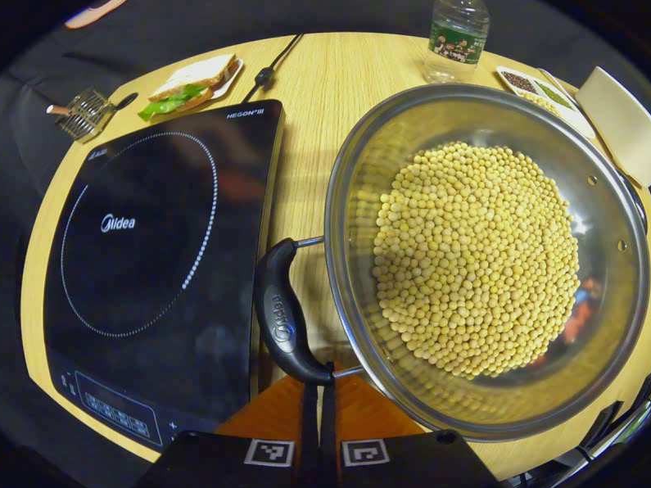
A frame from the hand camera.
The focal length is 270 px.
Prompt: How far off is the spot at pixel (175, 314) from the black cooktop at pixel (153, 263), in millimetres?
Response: Close to 41 mm.

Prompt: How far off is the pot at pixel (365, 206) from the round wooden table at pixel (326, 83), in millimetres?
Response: Close to 198 mm.

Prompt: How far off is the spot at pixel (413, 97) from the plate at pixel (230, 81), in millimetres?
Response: Close to 236 mm.

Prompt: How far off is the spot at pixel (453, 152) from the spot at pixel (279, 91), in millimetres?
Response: Close to 198 mm.

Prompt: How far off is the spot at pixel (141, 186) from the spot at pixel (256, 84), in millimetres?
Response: Close to 170 mm.

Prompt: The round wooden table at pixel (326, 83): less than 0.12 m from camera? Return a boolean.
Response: False

